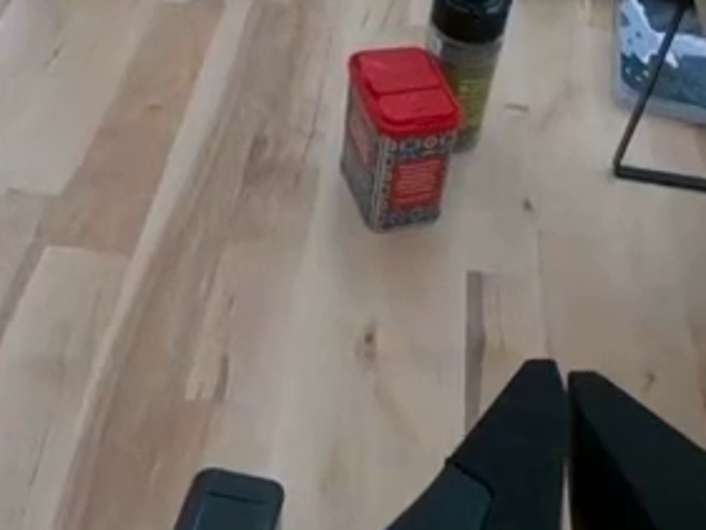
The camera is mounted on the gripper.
What's the camera's distance to the surface at (295, 410)?
[A] 56.9 centimeters
[B] 40.0 centimeters
B
Estimate the camera's range to the surface at (461, 297).
[A] 45.0 centimeters
[B] 78.0 centimeters
A
What distance is the surface at (378, 360) from the camera at?
[A] 11.6 centimeters
[B] 22.1 centimeters
[C] 42.1 centimeters
C
